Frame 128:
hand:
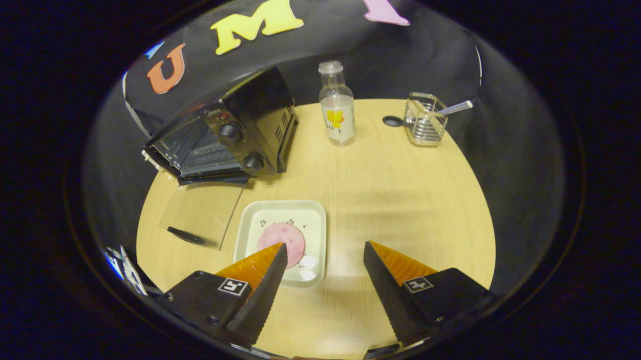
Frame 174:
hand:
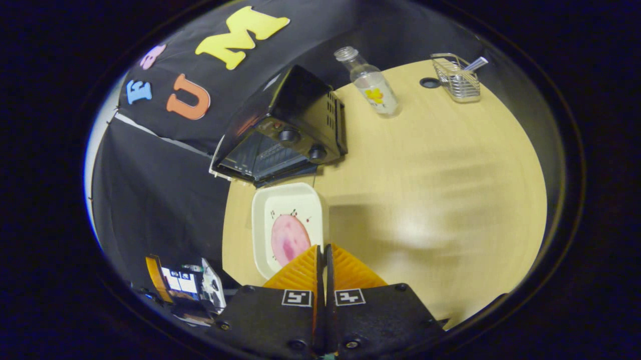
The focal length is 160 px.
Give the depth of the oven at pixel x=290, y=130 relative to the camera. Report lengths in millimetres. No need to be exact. 244 millimetres
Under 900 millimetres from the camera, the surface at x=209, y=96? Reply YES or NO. YES
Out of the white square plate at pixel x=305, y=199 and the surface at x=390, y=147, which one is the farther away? the surface at x=390, y=147
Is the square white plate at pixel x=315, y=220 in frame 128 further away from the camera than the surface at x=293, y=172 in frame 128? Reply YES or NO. NO
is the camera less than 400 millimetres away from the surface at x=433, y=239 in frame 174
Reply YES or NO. YES
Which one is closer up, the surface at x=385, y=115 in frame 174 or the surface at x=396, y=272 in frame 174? the surface at x=396, y=272 in frame 174
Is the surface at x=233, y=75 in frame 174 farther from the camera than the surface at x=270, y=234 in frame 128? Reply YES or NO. YES
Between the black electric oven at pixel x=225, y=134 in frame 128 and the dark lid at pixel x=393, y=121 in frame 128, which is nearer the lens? the black electric oven
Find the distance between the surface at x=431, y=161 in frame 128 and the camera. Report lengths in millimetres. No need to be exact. 275 millimetres
